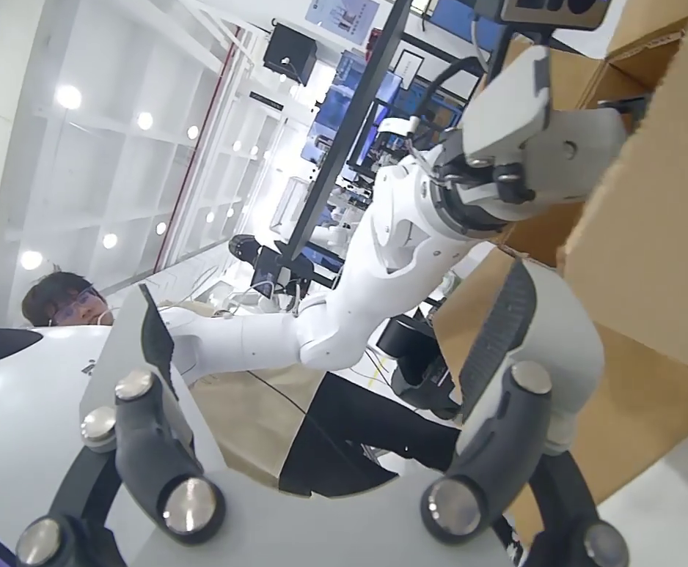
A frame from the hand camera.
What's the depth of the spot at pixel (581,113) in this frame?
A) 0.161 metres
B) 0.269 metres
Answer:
A)
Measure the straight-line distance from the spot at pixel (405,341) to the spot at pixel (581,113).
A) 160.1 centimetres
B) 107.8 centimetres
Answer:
A)
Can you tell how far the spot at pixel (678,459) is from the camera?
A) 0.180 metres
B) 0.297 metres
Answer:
B)
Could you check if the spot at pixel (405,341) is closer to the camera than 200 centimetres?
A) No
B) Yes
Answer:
B)
